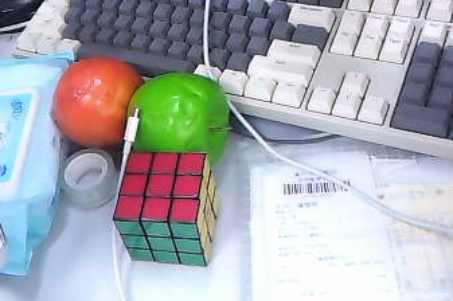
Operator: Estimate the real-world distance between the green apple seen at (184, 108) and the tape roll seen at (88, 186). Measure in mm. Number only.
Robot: 106
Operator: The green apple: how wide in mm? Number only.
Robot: 76
